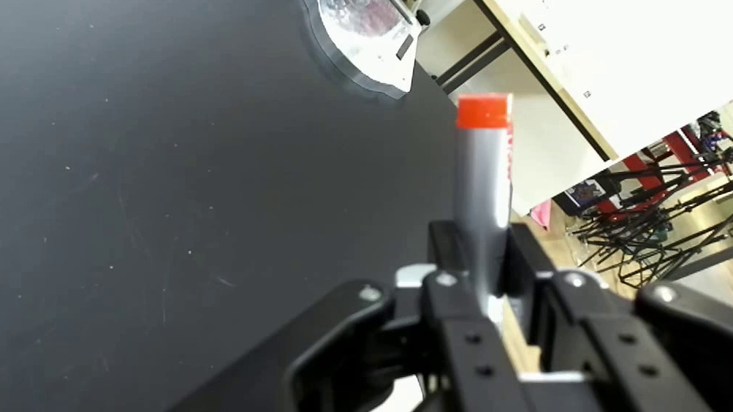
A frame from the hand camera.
1. the point at x=399, y=329 further from lens than the point at x=525, y=395
Reply YES or NO.
YES
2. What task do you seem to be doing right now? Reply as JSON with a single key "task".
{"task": "holding or moving a silver, marker-like object with a red end over a dark tabletop"}
3. Range to the point at x=338, y=329, in m?
0.108
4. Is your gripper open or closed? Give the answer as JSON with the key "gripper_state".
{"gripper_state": "closed around an object"}
5. I need the actual distance from the pen seen at x=483, y=174 to the point at x=461, y=362, not the on-screen one. Report lengths in m.
0.074
6. Could you estimate how far the pen seen at x=483, y=174 is from the camera, in m?
0.153
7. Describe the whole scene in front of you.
A black gripper is at the bottom of the view, with a silver cylinder with an orange-red end upright between its fingers. A dark, lightly speckled surface fills the left side, with a clear and white object at its top edge. On the right there are white tabletops with a wooden-looking edge, and a tangle of black cables or rods near some red parts.
